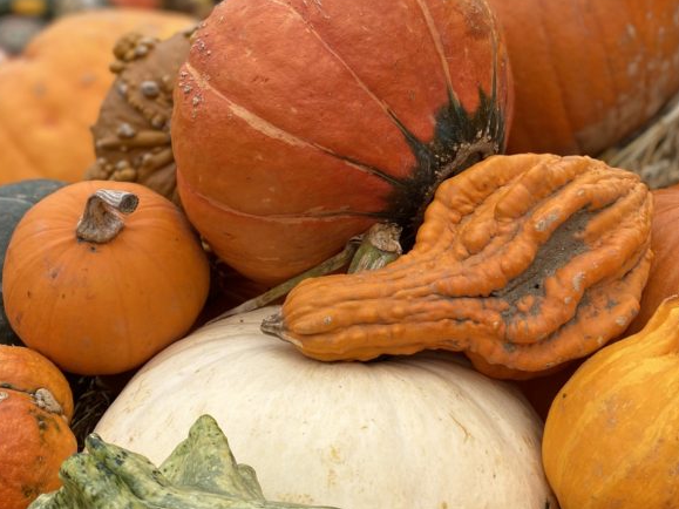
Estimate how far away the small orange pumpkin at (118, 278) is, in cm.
57.6
